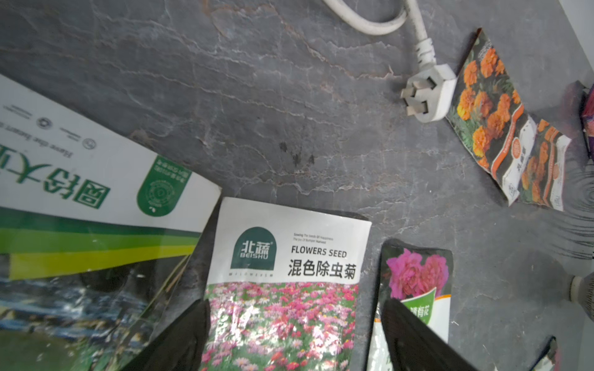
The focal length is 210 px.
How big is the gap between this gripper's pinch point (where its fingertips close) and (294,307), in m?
0.042

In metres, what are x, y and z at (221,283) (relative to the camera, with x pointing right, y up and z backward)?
(-0.039, -0.048, -0.111)

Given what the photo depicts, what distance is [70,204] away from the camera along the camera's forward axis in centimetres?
8.2

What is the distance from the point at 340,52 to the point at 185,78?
101 mm

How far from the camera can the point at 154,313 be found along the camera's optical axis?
9.7 cm

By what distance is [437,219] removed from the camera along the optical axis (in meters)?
0.201

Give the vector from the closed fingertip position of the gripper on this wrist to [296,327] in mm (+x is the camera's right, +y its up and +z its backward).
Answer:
(1, -33, -38)

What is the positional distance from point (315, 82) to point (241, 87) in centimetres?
4.9

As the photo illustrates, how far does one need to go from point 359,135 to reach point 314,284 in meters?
0.103

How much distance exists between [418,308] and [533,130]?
0.905 feet

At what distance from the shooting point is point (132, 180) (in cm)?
9.2

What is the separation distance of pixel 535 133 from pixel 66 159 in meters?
0.451

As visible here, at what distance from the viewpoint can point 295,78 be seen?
0.422ft

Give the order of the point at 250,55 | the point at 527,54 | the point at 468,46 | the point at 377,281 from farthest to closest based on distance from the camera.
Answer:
1. the point at 527,54
2. the point at 468,46
3. the point at 377,281
4. the point at 250,55

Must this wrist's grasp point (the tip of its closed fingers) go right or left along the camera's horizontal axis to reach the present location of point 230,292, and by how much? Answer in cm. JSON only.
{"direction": "left", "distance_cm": 3.5}

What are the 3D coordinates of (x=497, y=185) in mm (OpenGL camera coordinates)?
(246, 3, -252)

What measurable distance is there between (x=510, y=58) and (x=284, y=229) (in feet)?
1.135

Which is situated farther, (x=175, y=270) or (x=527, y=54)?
(x=527, y=54)

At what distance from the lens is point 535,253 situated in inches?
12.30

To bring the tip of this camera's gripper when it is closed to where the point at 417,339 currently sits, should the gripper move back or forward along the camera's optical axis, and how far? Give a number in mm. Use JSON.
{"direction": "back", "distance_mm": 27}

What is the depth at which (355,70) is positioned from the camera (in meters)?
0.149

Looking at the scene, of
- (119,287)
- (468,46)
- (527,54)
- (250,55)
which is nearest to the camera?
(119,287)

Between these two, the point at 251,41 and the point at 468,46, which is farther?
the point at 468,46

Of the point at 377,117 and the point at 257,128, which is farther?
the point at 377,117

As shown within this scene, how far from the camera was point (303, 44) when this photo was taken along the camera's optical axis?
0.130 m

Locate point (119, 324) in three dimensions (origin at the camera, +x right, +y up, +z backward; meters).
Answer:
(-0.078, -0.057, -0.092)

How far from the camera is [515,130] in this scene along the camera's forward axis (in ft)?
0.815
